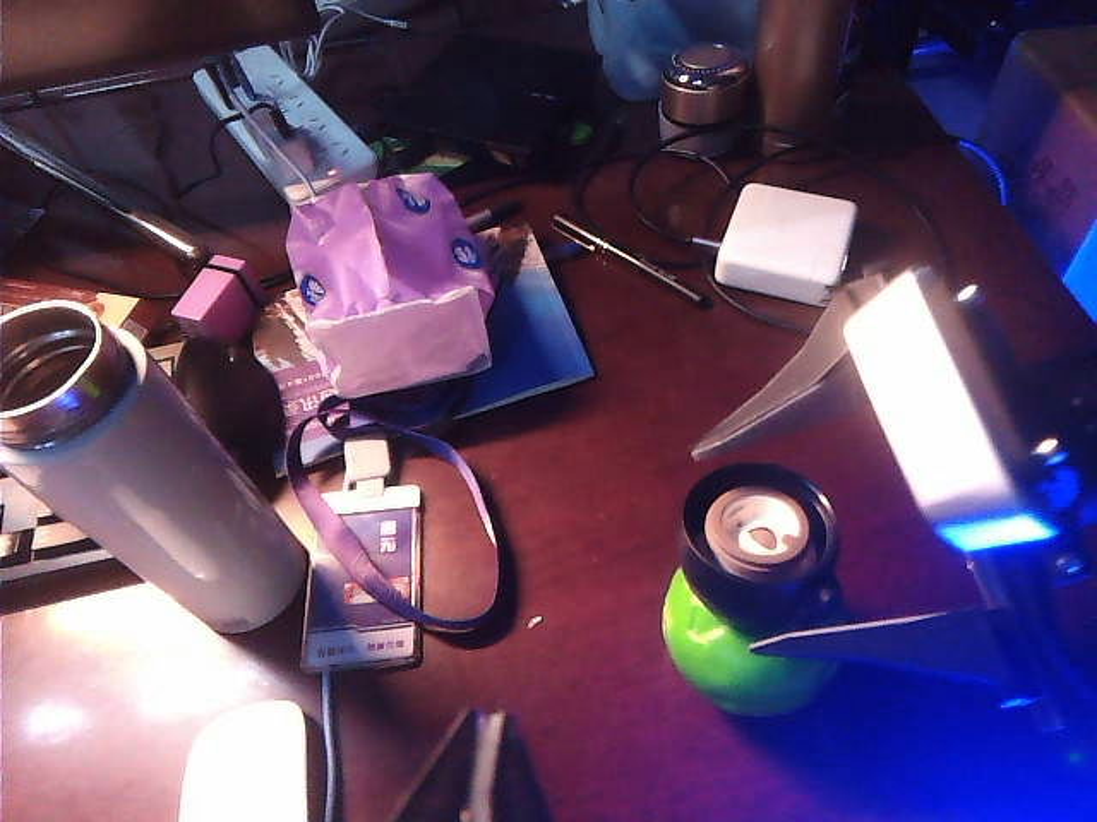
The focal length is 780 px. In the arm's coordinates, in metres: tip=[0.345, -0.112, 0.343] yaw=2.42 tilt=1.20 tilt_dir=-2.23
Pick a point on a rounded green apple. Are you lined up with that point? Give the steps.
Rounded green apple: at (729, 648)
Where the gripper would land if lowered vertically: below the picture
Gap right in the picture ≈ 0.045 m
Gap up in the picture ≈ 0.102 m
Picture right, in the arm's axes = (cos(yaw), sin(yaw)) = (cos(2.42), sin(2.42)) = (-0.751, 0.661)
Picture up, in the arm's axes = (-sin(yaw), cos(yaw)) = (-0.661, -0.751)
Move = gap right * picture right + gap up * picture up = 0.045 * (-0.751, 0.661) + 0.102 * (-0.661, -0.751) = (-0.101, -0.047) m
New position = tip + move = (0.345, -0.112) + (-0.101, -0.047) = (0.244, -0.159) m
Distance to move = sqrt((-0.101)^2 + (-0.047)^2) = 0.111 m
Lined up (within 0.02 m)? 0.111 >= 0.02, so no
